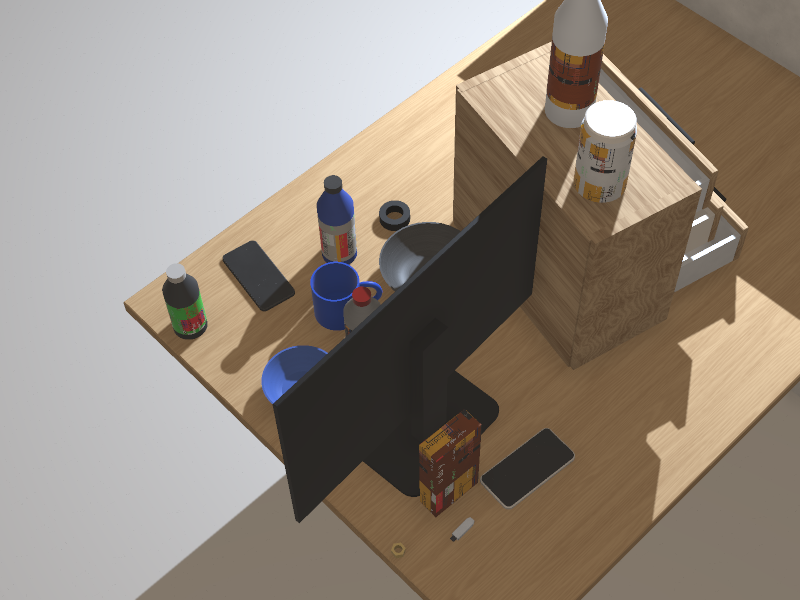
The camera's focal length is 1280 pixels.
What depth does the camera see the spot at (746, 507) at? Roughly is fine.
About 2.9m.
What depth does the camera see the bottle seen at (336, 222) at? Roughly is fine.
About 2.1m.
What depth does the camera see the phone seen at (258, 275) at? Roughly is fine.
About 2.2m.
What depth does the camera see the spot at (155, 88) at? Roughly is fine.
About 3.7m.
What depth does the camera see the mug seen at (335, 292) at? Roughly is fine.
About 2.2m.
What depth does the camera see the spot at (770, 66) at? Roughly is fine.
About 2.5m.
